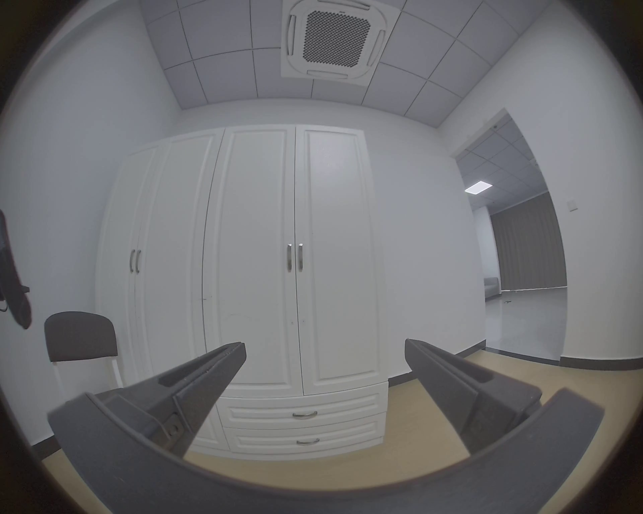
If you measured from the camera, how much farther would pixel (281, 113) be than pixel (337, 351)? 0.8 meters
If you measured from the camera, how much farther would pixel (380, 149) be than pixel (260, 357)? 0.9 meters
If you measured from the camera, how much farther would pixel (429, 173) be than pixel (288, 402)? 1.0 meters
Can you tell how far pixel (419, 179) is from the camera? 1.6 meters
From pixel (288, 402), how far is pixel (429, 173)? 2.3 meters
